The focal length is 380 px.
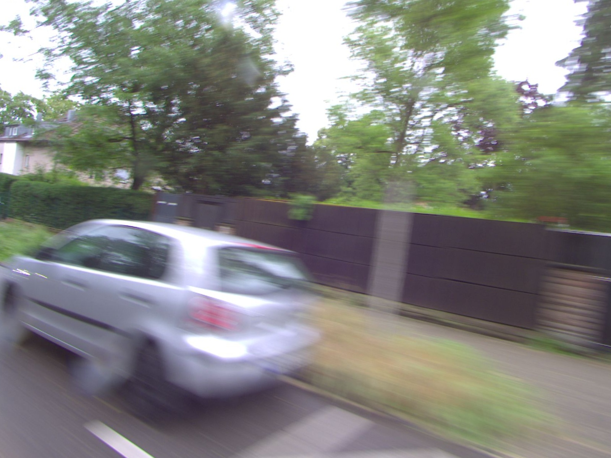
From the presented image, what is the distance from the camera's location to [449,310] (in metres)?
7.25

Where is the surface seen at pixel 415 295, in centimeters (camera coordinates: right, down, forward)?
(230, 133, 771)

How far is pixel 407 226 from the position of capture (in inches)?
311

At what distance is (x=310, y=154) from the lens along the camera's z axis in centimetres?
1474

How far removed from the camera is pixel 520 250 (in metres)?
6.63

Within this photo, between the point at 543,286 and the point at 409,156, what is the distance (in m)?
3.83

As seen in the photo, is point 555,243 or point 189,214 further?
point 189,214

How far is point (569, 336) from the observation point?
612cm

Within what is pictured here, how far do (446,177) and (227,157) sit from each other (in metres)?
13.8

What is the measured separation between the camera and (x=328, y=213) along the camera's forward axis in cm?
905

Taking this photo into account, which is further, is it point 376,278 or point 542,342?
point 376,278

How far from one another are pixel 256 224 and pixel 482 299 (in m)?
5.95

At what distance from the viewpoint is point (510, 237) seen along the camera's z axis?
6.73 meters

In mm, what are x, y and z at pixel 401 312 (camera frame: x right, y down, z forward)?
(2024, 1681, 7792)

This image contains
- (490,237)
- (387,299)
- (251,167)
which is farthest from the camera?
(251,167)

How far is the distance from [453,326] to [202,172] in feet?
28.9

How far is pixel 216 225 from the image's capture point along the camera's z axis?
1149cm

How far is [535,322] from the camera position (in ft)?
21.1

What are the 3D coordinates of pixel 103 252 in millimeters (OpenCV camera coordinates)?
(-1810, 206, 3492)

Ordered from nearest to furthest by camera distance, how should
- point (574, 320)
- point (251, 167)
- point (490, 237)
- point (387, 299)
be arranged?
point (387, 299), point (574, 320), point (490, 237), point (251, 167)

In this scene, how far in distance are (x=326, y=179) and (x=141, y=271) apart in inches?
471

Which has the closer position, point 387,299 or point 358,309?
point 387,299

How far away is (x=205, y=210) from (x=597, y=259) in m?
9.88
